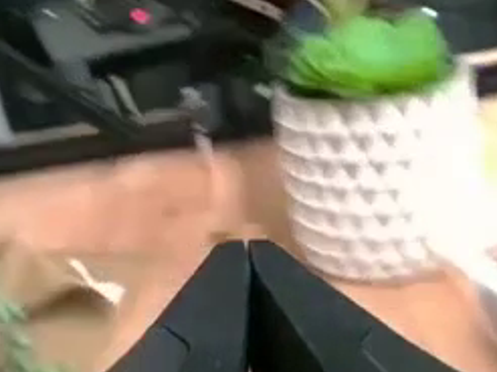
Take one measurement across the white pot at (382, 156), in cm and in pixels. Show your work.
Real span ≈ 13.0 cm
Opposite edges: (287, 191), (483, 165)
Span in the image = √((483 - 287)² + (191 - 165)²) = 198 px
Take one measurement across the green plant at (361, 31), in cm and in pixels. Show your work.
Real span ≈ 8.9 cm
Opposite edges: (297, 40), (435, 22)
Span in the image = √((435 - 297)² + (40 - 22)²) = 139 px
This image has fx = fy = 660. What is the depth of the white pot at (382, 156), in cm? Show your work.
Distance = focal length × real span / span in the image = 660 × 13.0 / 198 = 43.3 cm
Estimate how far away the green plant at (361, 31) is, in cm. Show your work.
Distance = focal length × real span / span in the image = 660 × 8.9 / 139 = 42.3 cm
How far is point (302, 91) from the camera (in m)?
0.428
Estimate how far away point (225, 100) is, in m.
0.763
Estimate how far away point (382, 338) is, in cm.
7.0
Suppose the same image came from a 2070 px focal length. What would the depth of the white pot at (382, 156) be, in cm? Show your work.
Distance = focal length × real span / span in the image = 2070 × 13.0 / 198 = 135.9 cm
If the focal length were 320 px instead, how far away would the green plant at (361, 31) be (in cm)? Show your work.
Distance = focal length × real span / span in the image = 320 × 8.9 / 139 = 20.5 cm
